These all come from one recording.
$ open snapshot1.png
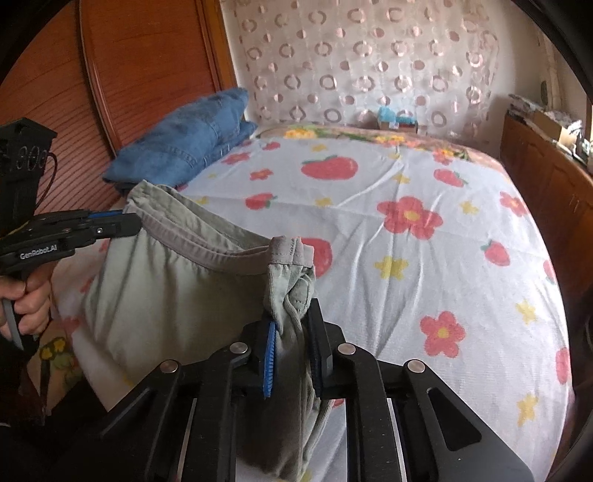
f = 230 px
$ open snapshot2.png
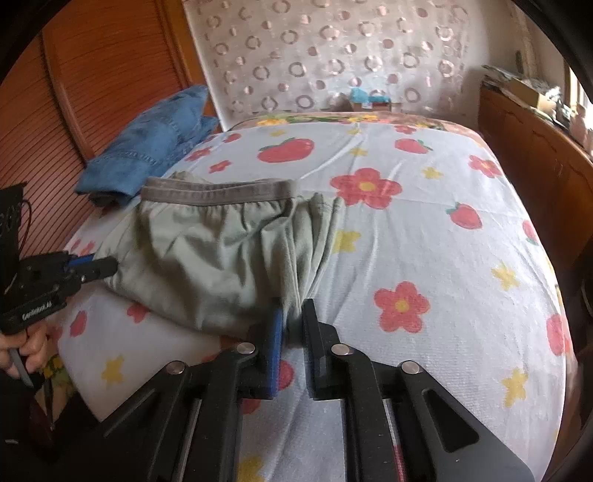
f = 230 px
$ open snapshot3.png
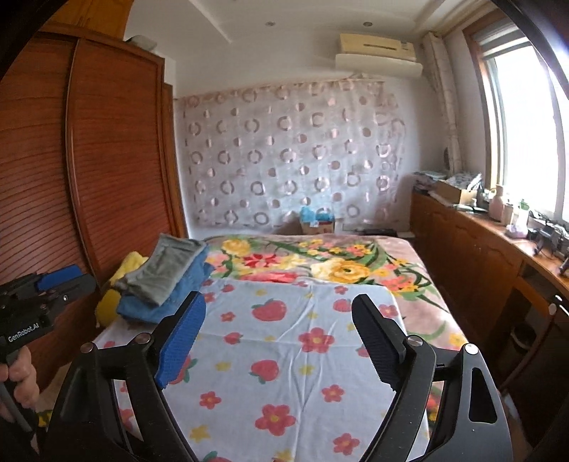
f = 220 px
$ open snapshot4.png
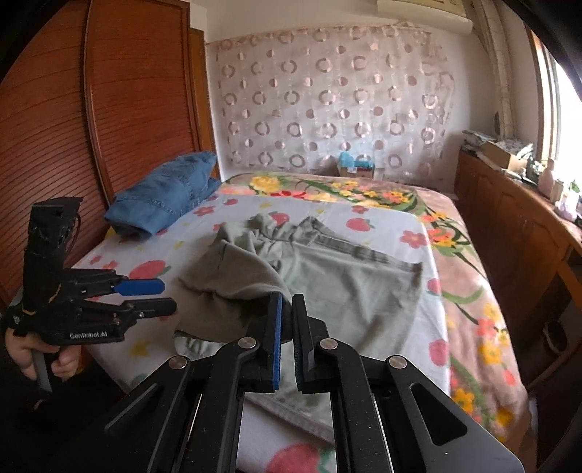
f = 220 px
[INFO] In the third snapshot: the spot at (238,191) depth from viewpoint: 86.9 inches
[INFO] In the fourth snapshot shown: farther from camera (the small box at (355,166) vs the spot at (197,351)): The small box at (355,166)
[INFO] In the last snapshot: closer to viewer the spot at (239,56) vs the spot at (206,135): The spot at (239,56)
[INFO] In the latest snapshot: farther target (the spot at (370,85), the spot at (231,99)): The spot at (231,99)
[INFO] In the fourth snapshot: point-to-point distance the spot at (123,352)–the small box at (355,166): 78.3 inches
